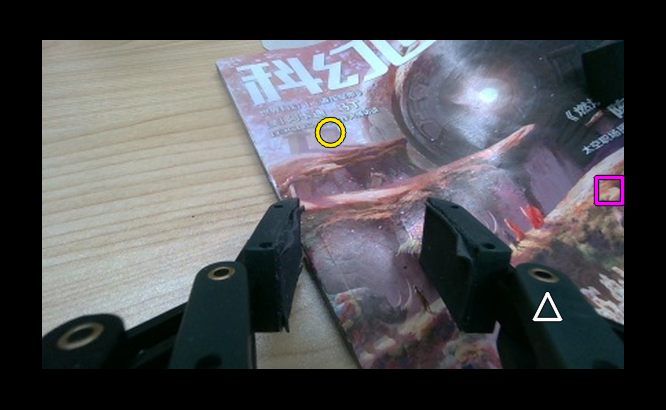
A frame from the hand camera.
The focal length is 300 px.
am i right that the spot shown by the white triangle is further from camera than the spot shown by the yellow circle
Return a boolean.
False
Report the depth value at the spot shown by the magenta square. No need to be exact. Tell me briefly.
0.13 m.
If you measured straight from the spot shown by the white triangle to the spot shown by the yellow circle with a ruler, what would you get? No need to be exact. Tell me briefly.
Somewhere around 0.12 m.
